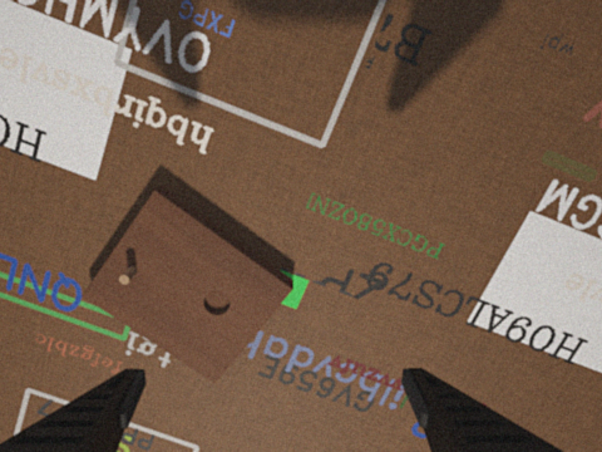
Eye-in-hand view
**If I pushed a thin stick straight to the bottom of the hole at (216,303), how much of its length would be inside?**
Approximately 0.004 m

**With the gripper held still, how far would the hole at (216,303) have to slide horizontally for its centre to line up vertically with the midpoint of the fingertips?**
Approximately 0.035 m

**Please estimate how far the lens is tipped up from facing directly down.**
Approximately 15°

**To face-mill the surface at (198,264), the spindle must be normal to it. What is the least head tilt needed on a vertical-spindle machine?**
Approximately 0°

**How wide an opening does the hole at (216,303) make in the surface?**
Approximately 0.014 m

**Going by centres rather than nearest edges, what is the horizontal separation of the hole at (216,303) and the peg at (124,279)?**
Approximately 0.047 m

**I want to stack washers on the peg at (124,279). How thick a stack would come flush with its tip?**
Approximately 0.012 m

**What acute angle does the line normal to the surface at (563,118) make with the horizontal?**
Approximately 90°

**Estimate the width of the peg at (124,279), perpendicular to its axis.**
Approximately 0.005 m

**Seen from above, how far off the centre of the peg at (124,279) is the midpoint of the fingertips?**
Approximately 0.076 m

